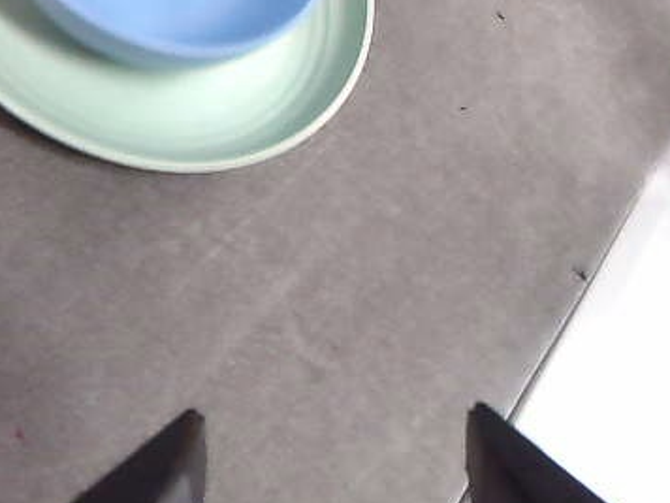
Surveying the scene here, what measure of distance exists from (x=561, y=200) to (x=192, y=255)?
0.693 ft

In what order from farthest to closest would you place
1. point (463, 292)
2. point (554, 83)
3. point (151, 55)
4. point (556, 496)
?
point (554, 83) → point (463, 292) → point (151, 55) → point (556, 496)

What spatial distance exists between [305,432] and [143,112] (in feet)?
0.491

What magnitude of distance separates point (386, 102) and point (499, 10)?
0.116 meters

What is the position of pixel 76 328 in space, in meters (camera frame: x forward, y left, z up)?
(0.317, 0.095, -0.028)

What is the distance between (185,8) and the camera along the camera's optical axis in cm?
38.3

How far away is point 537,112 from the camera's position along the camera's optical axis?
47.7 cm

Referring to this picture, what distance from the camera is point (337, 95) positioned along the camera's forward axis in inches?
15.47

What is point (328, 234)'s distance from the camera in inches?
15.11

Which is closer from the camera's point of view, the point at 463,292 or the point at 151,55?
the point at 151,55

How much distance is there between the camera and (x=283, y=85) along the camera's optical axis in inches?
15.54

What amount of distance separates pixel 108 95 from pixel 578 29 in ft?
0.998

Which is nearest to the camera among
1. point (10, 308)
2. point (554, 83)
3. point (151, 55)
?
point (10, 308)

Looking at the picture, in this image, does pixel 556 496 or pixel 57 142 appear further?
pixel 57 142

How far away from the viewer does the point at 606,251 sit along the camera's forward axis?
17.94 inches

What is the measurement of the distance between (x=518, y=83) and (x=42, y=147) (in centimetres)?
26.6

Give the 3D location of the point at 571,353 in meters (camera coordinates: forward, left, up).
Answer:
(0.416, -0.115, -0.049)

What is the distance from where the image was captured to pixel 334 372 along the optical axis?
14.07 inches

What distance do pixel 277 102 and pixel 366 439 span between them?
0.508 feet

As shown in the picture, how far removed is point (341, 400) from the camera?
0.353 meters

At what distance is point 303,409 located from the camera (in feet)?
1.131

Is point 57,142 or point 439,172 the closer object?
point 57,142

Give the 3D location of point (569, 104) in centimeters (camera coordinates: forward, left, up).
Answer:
(49.0, -13.5, 8.5)
